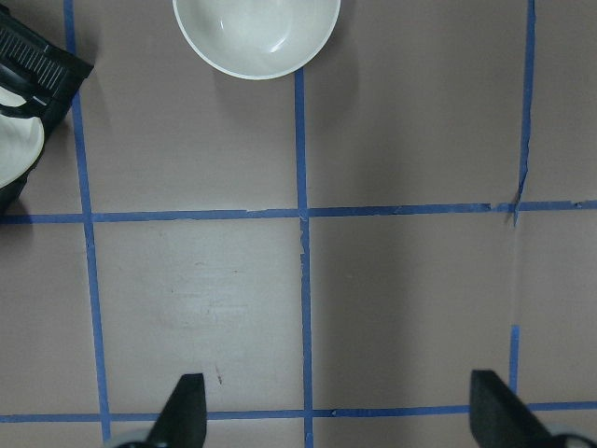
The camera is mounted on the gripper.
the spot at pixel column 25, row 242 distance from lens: 49 centimetres
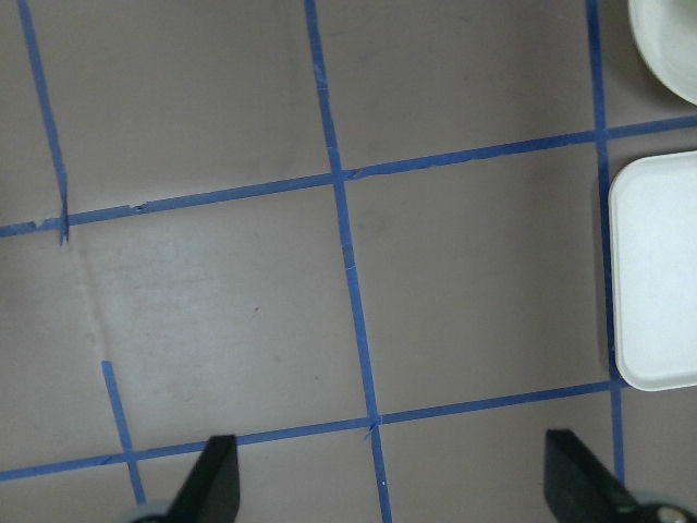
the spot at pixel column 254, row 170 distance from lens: 45 centimetres
